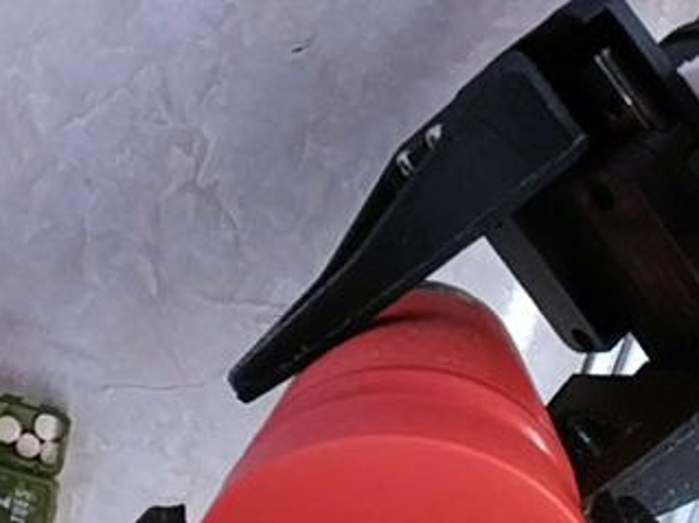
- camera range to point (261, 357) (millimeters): 140
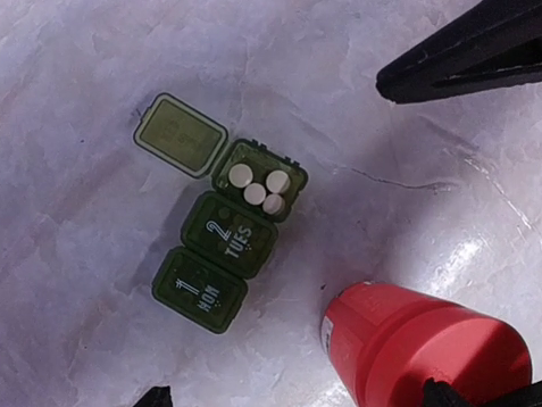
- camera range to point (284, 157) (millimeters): 212
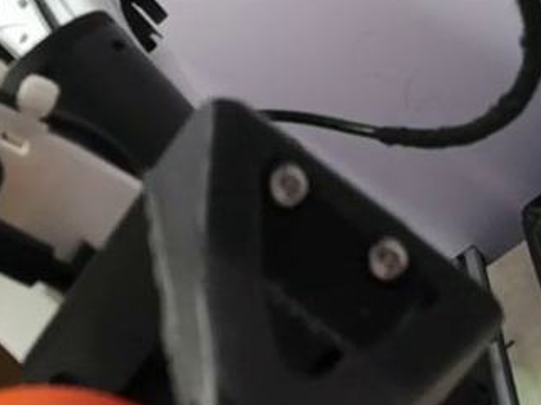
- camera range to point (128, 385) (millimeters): 162
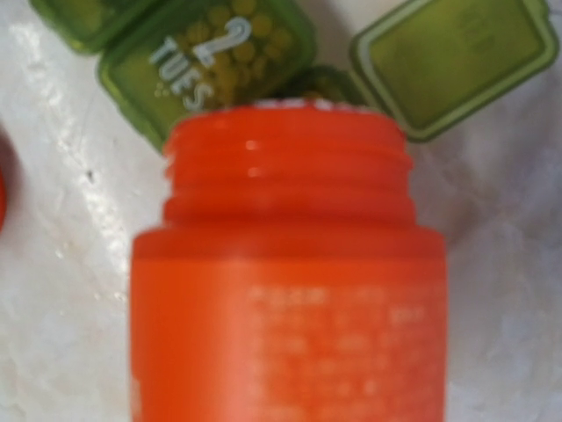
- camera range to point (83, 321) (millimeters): 134
